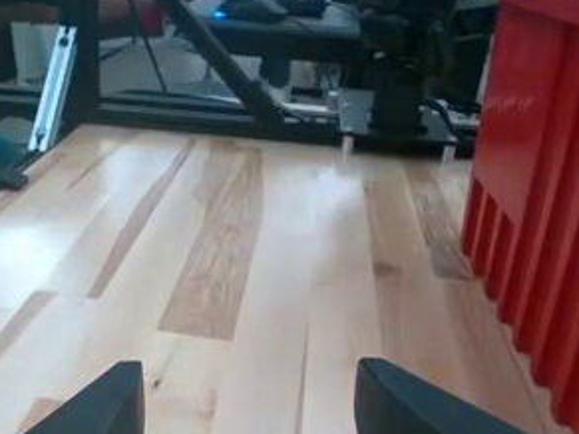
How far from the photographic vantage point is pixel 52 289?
1.307 ft

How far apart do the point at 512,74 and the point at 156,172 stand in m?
0.323

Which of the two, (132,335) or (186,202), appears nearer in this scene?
(132,335)

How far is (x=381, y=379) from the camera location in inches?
3.80

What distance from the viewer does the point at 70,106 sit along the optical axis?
71.7 cm

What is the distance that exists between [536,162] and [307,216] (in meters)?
0.208

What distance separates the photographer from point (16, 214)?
497 mm

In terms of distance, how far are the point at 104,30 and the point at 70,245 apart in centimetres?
40.7

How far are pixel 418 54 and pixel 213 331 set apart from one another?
0.444 m

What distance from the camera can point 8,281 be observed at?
0.399 m

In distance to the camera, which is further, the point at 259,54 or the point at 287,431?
the point at 259,54

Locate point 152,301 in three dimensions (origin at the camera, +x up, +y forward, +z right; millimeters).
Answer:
(-54, 400, -88)

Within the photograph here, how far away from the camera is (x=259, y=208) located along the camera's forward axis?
0.556m

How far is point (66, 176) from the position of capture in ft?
1.903

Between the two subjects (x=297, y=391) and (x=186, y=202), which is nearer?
(x=297, y=391)

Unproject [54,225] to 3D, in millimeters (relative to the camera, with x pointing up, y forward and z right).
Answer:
(-6, 485, -184)

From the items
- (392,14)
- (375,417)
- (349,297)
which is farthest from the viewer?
(392,14)

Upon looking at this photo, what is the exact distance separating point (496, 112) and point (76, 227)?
0.311m

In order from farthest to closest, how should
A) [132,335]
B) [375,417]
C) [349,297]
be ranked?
1. [349,297]
2. [132,335]
3. [375,417]

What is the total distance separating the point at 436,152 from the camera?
28.52 inches

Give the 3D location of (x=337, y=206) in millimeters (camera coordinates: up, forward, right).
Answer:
(9, 578, 39)

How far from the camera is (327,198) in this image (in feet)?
1.952

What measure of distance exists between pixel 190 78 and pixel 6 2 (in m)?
0.239
